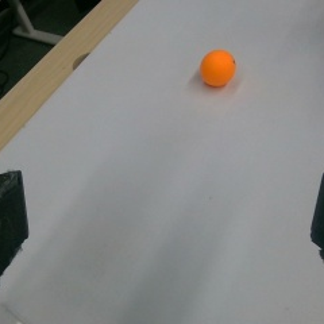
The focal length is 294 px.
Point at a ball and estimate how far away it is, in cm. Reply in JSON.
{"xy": [218, 66], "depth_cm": 32.5}
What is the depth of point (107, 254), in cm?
26.6
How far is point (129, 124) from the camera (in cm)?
35.0
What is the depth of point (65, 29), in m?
1.74
